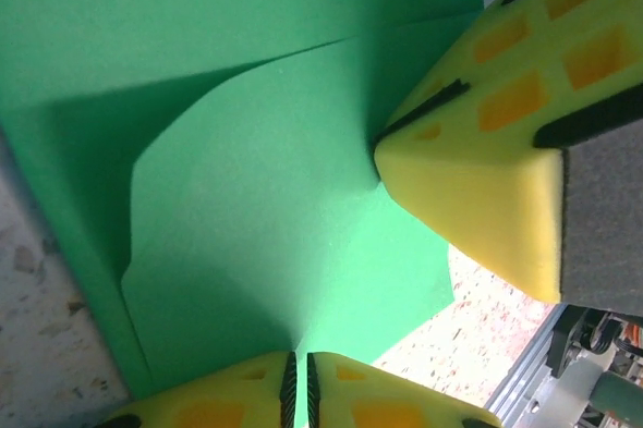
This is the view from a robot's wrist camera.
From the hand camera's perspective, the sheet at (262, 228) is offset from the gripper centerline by 4 cm up.
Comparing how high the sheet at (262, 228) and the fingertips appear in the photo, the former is higher.
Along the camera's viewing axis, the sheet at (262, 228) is 7 cm out.
